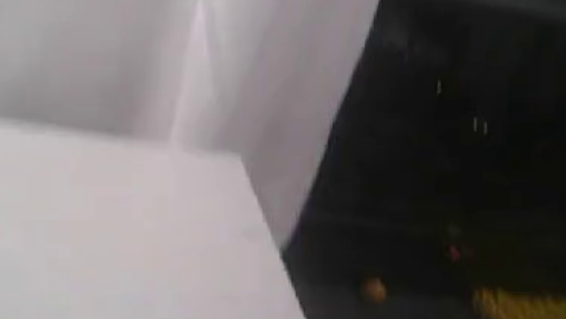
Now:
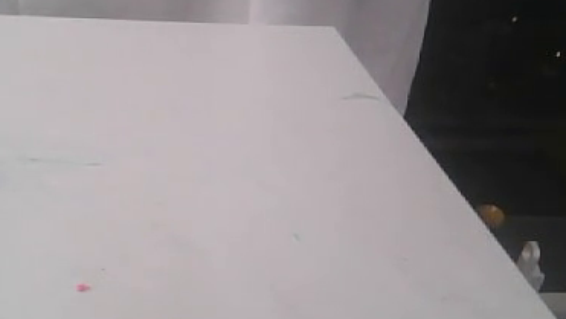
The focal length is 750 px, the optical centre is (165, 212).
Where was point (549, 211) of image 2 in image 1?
[429, 291]
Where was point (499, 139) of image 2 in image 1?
[393, 218]
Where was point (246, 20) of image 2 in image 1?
[168, 138]
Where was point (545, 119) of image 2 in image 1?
[435, 203]
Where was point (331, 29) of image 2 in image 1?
[238, 160]
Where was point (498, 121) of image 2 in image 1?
[393, 201]
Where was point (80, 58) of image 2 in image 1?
[16, 174]
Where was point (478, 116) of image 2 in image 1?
[376, 194]
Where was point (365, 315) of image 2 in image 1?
out of view
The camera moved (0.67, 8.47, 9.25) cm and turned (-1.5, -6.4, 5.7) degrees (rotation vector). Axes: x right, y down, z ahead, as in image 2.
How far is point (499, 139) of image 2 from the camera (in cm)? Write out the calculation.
In image 1: (393, 218)
Lens distortion: small
Without the rotation = (393, 218) rotated by (1.5, 6.4, -5.7) degrees = (487, 170)
Shift in y = 170 - 139 = 31 px
Pixels from centre = 170 - 212 = -42 px
Depth = (focal length · move down - pixels from centre · move ahead) / shift = (750 · 8.47 - (-42) · 9.25) / 31 = (6352.5 - (-388.5)) / 31 = 6741 / 31 = 217.5 cm
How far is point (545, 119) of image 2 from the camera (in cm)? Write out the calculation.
In image 1: (435, 203)
Lens distortion: small
Without the rotation = (435, 203) rotated by (1.5, 6.4, -5.7) degrees = (531, 150)
Shift in y = 150 - 119 = 31 px
Pixels from centre = 150 - 212 = -62 px
Depth = (focal length · move down - pixels from centre · move ahead) / shift = (750 · 8.47 - (-62) · 9.25) / 31 = (6352.5 - (-573.5)) / 31 = 6926 / 31 = 223.4 cm
